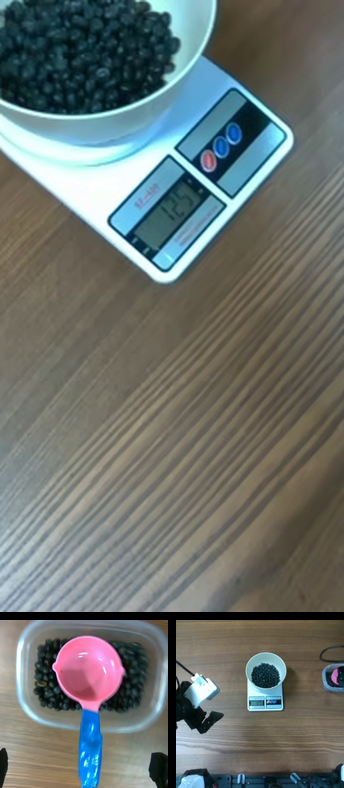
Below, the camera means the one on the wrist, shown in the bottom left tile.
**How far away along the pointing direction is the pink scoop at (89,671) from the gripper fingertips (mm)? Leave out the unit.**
109

